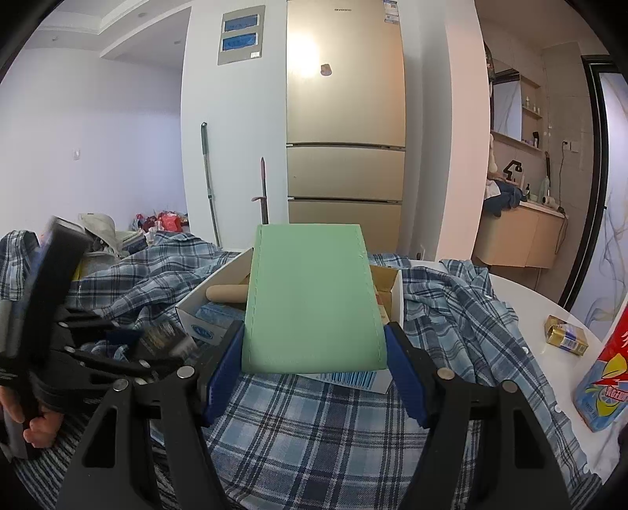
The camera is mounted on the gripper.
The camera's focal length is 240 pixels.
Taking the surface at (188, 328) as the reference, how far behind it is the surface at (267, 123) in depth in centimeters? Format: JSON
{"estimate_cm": 110.9}
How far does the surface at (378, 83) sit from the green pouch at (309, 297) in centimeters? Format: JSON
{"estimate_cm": 105.2}
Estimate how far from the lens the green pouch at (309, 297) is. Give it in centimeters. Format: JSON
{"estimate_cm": 12.2}
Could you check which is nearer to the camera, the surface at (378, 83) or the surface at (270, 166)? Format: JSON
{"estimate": "surface at (378, 83)"}
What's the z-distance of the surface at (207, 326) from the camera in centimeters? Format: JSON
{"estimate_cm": 22.3}
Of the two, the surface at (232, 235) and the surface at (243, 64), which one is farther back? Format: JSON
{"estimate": "surface at (232, 235)"}
